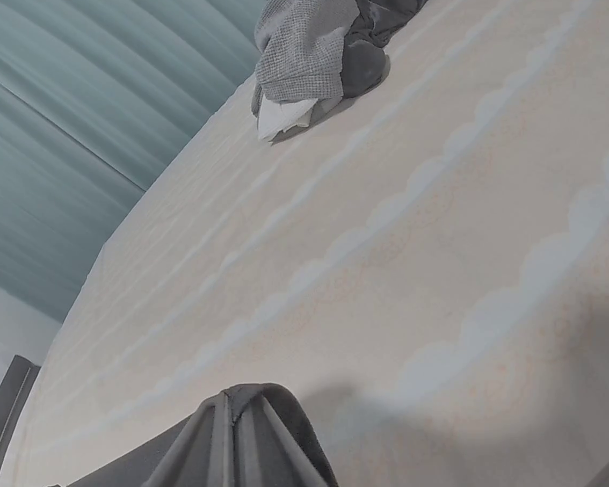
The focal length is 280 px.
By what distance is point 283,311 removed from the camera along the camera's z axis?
0.155m

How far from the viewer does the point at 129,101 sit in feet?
3.732

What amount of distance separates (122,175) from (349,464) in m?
1.683

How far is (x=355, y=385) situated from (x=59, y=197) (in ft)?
6.263

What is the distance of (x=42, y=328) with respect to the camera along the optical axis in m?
1.602

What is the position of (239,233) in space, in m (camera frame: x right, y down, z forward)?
(-0.057, -0.009, 0.244)

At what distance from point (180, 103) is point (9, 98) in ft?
3.337

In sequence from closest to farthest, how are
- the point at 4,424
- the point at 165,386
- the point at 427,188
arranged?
the point at 427,188 → the point at 165,386 → the point at 4,424

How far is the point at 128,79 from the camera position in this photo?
1.079m

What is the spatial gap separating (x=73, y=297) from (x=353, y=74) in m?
2.404

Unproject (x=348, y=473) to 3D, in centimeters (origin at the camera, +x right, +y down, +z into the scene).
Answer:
(2.1, 8.1, 8.4)

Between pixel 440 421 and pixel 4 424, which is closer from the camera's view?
pixel 440 421

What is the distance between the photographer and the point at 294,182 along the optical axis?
23.4 centimetres

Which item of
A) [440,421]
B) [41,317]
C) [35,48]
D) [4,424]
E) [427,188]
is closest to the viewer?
[440,421]

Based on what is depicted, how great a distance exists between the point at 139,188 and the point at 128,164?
0.161 meters

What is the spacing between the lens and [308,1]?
0.223 meters

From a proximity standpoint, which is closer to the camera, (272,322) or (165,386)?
(272,322)

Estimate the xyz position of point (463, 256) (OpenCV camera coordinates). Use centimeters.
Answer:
(6.5, 0.5, 11.1)

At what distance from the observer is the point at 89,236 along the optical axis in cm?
145.8

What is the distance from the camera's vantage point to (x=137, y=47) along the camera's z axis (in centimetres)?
101.3

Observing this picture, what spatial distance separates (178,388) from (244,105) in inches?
25.61

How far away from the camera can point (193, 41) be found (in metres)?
1.093

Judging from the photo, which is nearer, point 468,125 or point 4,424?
point 468,125
